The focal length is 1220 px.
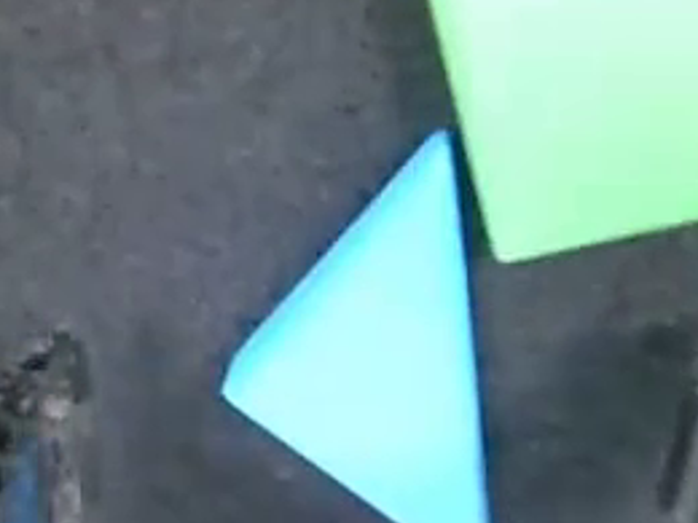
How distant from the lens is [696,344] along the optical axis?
0.429 ft

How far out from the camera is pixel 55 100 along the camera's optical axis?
0.113 metres

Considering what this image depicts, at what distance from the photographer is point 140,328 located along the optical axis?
127 mm

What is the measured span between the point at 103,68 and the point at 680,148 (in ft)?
0.170

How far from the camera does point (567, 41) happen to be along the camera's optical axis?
0.104 meters

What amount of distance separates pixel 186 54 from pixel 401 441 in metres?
0.044

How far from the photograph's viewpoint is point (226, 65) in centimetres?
11.3

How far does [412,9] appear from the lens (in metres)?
0.111

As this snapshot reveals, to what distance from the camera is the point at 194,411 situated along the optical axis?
0.133 meters

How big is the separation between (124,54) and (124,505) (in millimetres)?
55

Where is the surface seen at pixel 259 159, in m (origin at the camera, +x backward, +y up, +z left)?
(-0.118, 0.010, 0.009)

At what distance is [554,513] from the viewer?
0.142 metres

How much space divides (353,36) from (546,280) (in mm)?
33

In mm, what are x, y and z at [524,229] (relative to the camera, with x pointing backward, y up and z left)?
(-113, 3, -16)

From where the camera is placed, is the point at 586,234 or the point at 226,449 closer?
the point at 586,234

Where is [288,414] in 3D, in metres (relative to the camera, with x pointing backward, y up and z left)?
(-0.121, -0.015, 0.006)

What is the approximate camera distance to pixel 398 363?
12.0cm

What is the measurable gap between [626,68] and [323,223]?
3.3 cm

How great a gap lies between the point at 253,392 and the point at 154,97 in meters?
0.031
